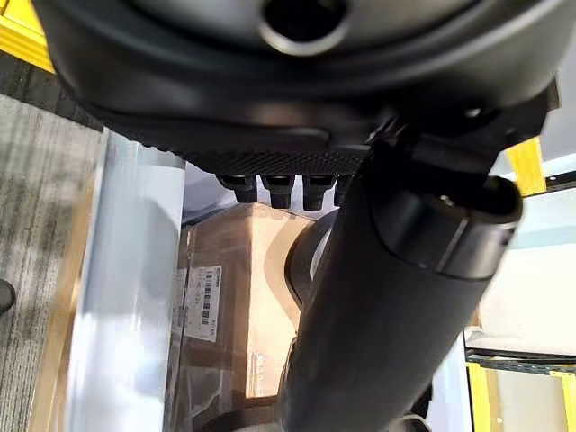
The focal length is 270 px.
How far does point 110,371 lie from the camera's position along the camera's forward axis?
0.364 feet

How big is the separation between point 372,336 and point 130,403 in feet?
0.360

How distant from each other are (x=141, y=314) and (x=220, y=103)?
0.104 metres

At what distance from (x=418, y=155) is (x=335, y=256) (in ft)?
0.094

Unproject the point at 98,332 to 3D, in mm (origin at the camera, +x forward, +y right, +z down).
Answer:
(111, -83, 43)

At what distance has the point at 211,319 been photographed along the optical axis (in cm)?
27.0

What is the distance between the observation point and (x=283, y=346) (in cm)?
25.7

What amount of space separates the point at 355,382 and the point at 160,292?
9.5cm

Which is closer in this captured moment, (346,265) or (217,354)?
(346,265)

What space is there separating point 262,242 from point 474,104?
8.88 inches

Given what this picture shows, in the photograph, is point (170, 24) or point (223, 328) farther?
point (223, 328)

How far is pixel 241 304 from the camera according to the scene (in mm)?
248

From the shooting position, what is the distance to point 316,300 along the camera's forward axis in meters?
0.071

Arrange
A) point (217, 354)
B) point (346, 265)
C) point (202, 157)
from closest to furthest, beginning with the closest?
point (346, 265)
point (202, 157)
point (217, 354)

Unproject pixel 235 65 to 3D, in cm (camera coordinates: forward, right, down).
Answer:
(5.0, -1.2, -3.0)

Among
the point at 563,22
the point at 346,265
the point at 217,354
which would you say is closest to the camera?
the point at 563,22

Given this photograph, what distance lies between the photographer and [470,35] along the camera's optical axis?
0.128 ft

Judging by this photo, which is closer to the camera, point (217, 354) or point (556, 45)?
point (556, 45)

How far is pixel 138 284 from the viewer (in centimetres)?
12.0

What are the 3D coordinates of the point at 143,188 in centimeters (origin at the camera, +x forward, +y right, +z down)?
(12.7, -7.3, -1.8)

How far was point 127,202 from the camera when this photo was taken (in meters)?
0.123

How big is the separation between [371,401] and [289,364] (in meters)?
0.025

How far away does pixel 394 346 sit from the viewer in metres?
0.064
